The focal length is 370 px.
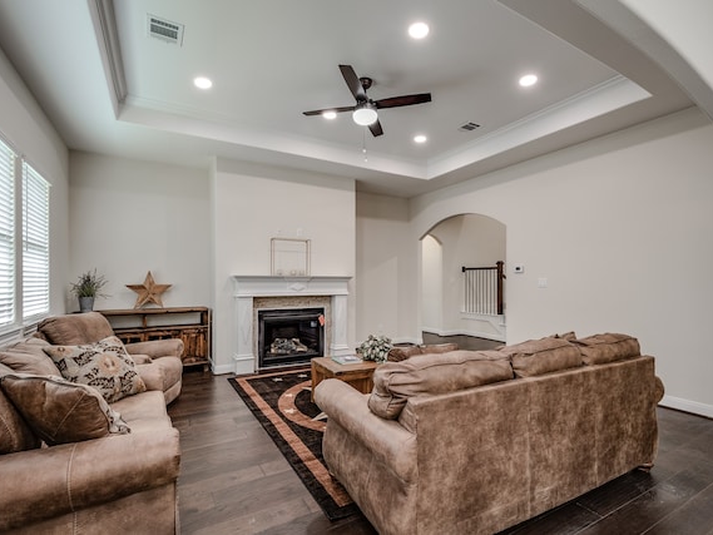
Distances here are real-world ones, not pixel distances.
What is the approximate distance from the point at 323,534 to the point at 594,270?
4.12 metres

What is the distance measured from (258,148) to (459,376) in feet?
13.8

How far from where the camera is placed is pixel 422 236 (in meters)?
7.29

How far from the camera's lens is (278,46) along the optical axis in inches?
128

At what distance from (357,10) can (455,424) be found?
2.86m

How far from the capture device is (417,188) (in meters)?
6.84

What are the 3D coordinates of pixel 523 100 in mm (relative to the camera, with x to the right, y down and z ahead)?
(1856, -1853, 4111)

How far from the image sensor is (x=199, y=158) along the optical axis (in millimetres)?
5415

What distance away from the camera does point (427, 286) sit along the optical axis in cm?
932

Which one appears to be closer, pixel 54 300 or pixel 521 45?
pixel 521 45

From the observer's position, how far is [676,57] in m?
2.14

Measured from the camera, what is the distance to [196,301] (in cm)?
586

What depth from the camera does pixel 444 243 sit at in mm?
8779

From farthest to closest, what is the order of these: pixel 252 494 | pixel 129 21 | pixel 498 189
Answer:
pixel 498 189, pixel 129 21, pixel 252 494

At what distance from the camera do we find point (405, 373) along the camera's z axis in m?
1.72

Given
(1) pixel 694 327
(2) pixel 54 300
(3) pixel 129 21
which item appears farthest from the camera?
(2) pixel 54 300

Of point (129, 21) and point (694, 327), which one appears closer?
point (129, 21)

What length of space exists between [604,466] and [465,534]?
1.08 m

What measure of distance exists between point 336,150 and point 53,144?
3.35 meters

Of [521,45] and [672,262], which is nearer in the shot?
[521,45]

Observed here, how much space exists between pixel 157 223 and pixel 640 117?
629cm

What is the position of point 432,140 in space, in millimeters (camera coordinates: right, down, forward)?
(1097, -1810, 5326)

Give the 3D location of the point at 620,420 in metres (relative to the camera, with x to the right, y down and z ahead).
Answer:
(1.63, 0.94, 2.26)
